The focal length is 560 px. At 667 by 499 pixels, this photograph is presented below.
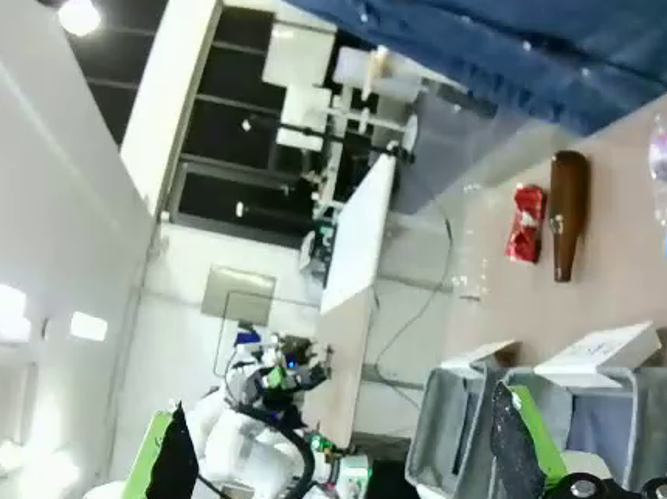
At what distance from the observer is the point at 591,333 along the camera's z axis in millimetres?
653

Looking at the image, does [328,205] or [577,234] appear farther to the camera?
[328,205]

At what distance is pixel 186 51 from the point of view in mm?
5671

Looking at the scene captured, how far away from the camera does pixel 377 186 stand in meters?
2.463

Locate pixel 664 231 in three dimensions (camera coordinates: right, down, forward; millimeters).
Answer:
(359, -23, 543)

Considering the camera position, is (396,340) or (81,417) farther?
(81,417)

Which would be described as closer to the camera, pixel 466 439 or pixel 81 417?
pixel 466 439

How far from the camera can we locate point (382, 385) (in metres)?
2.513

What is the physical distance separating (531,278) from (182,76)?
542.5 cm

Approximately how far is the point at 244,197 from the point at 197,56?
1.632 m

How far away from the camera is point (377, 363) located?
255.0cm

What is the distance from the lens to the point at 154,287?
5723 mm

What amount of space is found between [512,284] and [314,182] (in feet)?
16.909

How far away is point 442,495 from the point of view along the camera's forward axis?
0.800 metres

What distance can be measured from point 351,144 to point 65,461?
3892 millimetres

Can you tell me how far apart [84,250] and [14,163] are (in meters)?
1.405

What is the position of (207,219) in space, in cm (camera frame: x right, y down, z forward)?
(-133.4, -32.6, 589.0)

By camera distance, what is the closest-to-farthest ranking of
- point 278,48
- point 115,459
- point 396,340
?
point 396,340 → point 115,459 → point 278,48

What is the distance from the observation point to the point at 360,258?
8.041ft

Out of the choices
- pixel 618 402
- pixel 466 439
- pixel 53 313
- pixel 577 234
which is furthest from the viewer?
pixel 53 313

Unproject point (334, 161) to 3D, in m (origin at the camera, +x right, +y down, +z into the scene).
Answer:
(0.010, -0.912, 5.850)

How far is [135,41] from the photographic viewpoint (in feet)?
17.843

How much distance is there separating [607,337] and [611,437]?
0.400 ft
